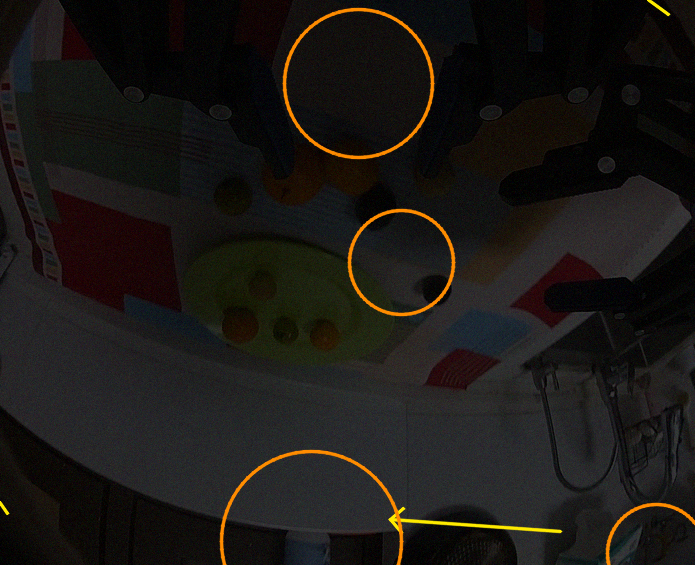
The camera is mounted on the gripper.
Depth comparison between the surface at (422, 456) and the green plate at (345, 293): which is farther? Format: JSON {"result": "surface at (422, 456)"}
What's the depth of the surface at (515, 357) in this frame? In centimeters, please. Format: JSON {"result_cm": 42.1}
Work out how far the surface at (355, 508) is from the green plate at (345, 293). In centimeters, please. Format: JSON {"result_cm": 28.6}
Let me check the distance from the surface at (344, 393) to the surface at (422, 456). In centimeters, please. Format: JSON {"result_cm": 15.3}
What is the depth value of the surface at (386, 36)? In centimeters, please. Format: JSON {"result_cm": 12.6}
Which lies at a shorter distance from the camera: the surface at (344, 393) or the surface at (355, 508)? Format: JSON {"result": "surface at (355, 508)"}
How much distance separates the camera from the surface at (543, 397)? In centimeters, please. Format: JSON {"result_cm": 41.4}
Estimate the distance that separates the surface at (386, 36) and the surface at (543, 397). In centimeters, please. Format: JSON {"result_cm": 53.1}
